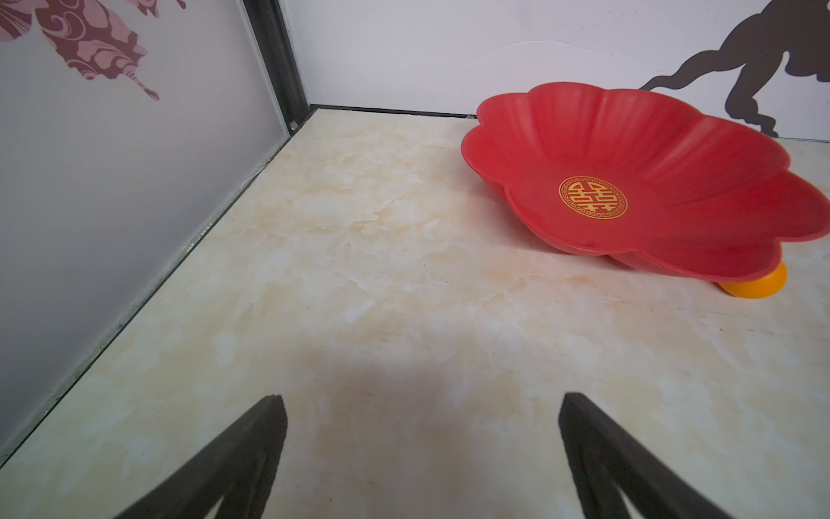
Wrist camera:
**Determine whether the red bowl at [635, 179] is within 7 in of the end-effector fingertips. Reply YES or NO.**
NO.

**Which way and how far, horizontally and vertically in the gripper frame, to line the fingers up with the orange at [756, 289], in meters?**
0.221 right and 0.021 down

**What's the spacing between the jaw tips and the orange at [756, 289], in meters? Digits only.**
0.241

